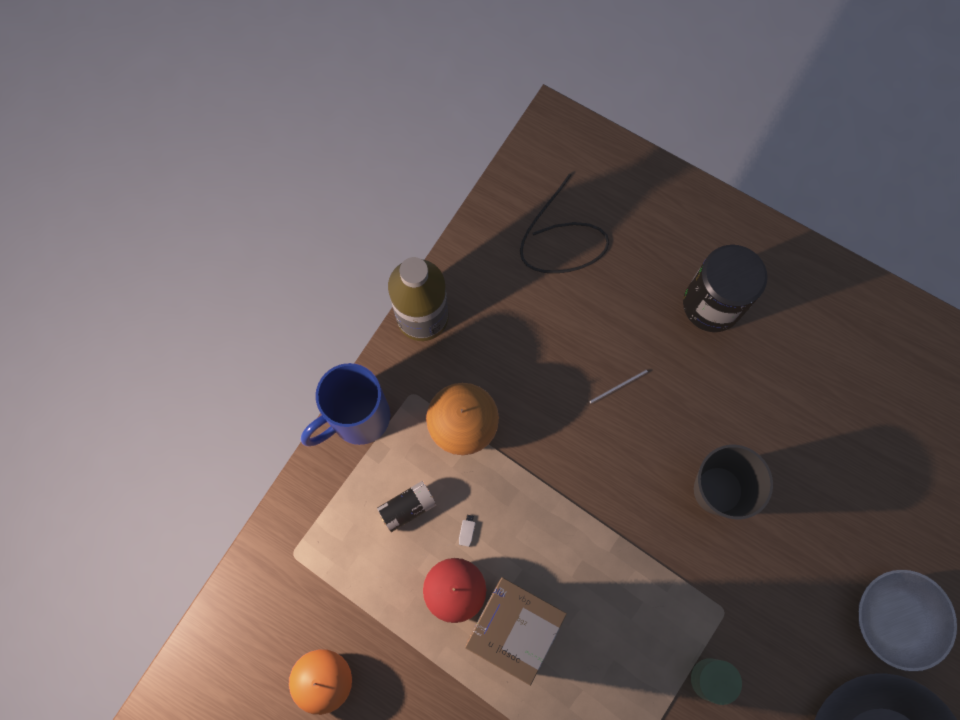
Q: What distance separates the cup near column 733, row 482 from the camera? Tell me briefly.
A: 108.8 centimetres.
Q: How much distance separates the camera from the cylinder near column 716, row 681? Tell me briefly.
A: 99.3 centimetres from the camera.
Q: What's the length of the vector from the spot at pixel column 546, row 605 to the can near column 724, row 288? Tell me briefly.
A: About 41.6 centimetres, straight-line.
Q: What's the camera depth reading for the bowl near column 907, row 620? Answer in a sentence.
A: That's 104.7 centimetres.
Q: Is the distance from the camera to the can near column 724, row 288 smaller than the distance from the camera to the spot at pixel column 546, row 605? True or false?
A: false
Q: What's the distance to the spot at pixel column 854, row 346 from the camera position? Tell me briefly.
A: Estimated at 113.6 centimetres.
